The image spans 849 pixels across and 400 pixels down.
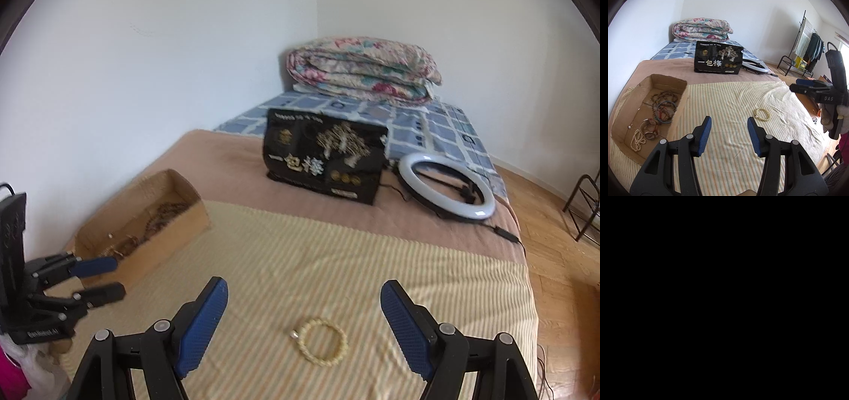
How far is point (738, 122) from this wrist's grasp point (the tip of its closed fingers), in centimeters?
15.0

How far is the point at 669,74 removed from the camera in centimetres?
36.4

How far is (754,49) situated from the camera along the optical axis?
5.591 ft

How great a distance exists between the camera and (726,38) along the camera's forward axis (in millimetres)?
1029

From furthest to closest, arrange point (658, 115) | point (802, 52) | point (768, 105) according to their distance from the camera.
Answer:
point (802, 52) > point (768, 105) > point (658, 115)

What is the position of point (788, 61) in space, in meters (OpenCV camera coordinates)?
(1.458, -0.818, 1.829)

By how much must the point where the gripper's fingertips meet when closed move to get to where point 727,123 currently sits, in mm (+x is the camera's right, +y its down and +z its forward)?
(-4, 47, 127)

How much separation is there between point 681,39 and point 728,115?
107.3 cm

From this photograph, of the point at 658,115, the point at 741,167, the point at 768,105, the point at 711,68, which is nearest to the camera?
the point at 741,167

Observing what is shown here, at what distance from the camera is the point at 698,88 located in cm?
33.9

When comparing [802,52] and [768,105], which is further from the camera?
[802,52]

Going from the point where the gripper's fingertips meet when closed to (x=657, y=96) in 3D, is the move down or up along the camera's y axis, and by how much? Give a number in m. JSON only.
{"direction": "up", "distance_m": 0.031}

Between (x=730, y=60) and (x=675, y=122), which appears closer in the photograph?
(x=675, y=122)

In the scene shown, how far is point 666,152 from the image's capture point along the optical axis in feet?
0.17

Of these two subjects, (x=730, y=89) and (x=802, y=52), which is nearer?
(x=730, y=89)

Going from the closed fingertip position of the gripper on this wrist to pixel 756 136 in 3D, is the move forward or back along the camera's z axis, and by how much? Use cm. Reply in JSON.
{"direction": "back", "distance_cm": 5.5}

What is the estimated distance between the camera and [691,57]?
1.822ft

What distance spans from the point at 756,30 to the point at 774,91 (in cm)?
158.1

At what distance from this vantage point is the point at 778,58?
1956mm

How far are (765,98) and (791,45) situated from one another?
2.35 metres

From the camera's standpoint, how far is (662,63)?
0.41 metres

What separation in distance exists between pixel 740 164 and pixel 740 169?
0.050ft

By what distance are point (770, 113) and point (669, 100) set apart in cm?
35.5

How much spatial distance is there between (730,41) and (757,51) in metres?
0.69

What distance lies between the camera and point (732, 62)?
0.44 metres

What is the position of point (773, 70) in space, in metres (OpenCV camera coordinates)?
(0.910, -0.496, 1.689)

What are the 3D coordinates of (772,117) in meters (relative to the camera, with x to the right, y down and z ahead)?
(0.166, 0.083, 0.315)
